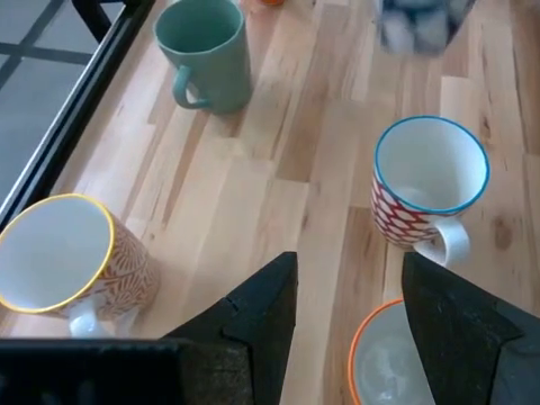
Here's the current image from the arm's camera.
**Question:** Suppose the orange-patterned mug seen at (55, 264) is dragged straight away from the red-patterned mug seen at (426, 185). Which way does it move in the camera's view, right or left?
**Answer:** Left.

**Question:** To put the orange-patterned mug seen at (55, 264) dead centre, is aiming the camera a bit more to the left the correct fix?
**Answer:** Yes.

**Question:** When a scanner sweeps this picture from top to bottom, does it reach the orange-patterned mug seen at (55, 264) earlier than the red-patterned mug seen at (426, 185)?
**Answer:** No.

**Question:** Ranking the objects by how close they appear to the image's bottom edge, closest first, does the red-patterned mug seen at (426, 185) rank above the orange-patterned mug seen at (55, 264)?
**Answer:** No.

